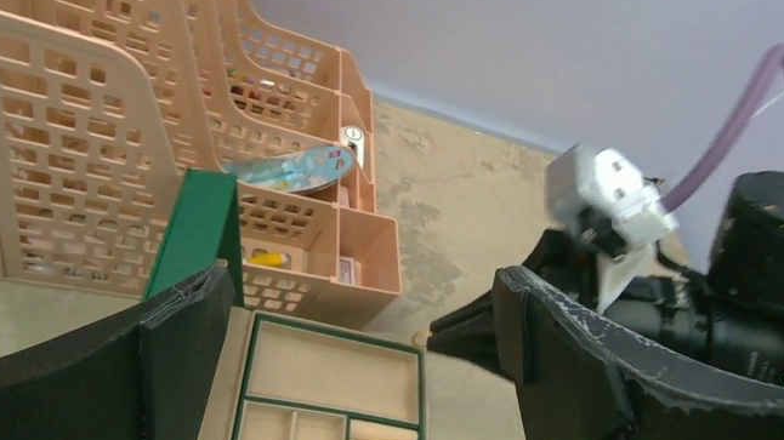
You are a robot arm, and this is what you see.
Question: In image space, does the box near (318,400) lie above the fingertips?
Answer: No

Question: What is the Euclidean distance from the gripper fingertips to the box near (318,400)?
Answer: About 32.3 cm

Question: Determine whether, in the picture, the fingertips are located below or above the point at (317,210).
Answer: Below

